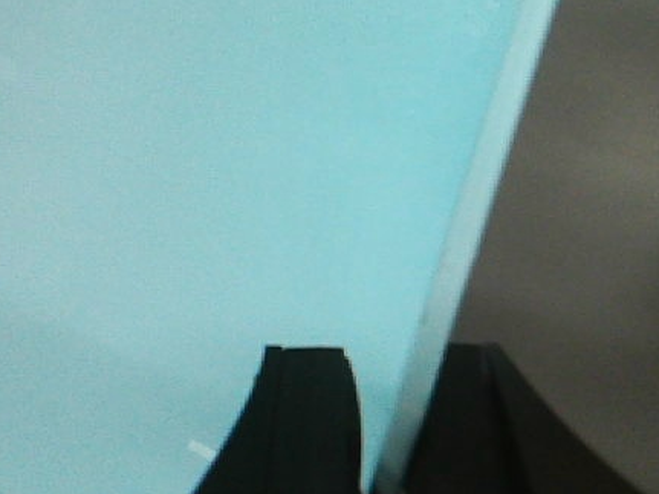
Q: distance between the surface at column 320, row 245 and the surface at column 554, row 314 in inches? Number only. 47.4
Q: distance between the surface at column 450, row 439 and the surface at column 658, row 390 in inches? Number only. 49.5
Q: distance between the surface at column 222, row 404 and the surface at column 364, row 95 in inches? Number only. 3.6
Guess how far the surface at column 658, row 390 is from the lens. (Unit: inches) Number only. 48.2
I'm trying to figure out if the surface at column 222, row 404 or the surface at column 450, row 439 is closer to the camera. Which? surface at column 450, row 439
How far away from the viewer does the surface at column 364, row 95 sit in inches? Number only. 7.8
